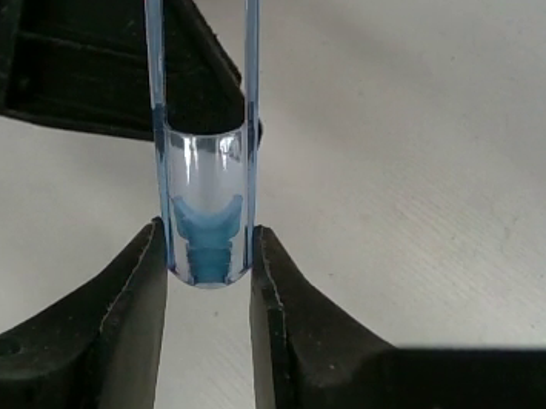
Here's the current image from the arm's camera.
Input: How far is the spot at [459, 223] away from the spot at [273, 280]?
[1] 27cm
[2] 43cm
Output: 1
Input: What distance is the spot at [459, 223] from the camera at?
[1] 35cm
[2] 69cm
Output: 1
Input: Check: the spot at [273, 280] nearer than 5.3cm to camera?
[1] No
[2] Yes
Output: 1
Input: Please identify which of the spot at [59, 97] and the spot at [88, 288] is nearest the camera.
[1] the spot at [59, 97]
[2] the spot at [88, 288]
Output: 2
